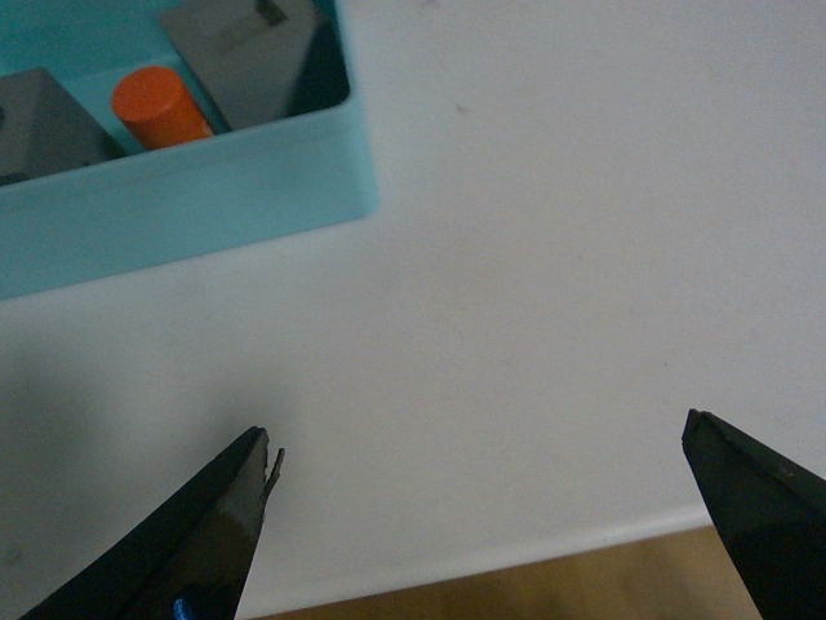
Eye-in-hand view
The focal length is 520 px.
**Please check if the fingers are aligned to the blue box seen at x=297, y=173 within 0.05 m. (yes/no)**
No.

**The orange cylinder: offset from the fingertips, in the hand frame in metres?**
0.169 m to the left, 0.026 m up and 0.261 m forward from the fingertips.

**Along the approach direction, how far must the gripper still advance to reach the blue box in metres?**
Approximately 0.221 m.

